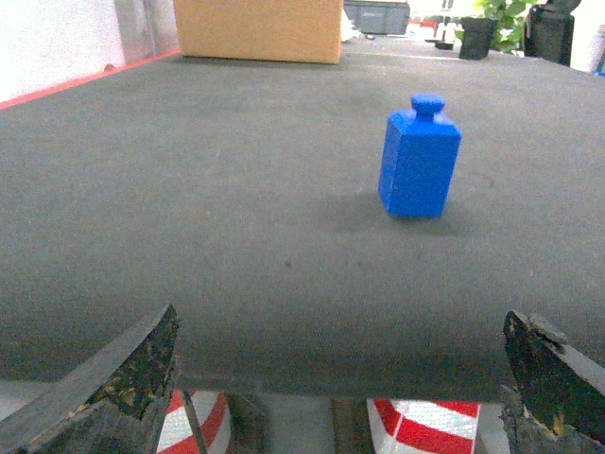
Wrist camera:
Give the 3D distance separating the spot at (x=431, y=156) and the dark grey matted tabletop at (x=237, y=208). Use centimetres. Round it.
15 cm.
Can you measure the spot at (x=415, y=204) to the spot at (x=357, y=67) in centimetres? Round it.
92 cm.
At what distance from the camera does the dark grey matted tabletop at (x=237, y=208) appear in centimetres? Round it.
30 cm.
Where along the depth axis is the spot at (x=357, y=67), counting from the camera in centimetres? Round it.
108 cm.
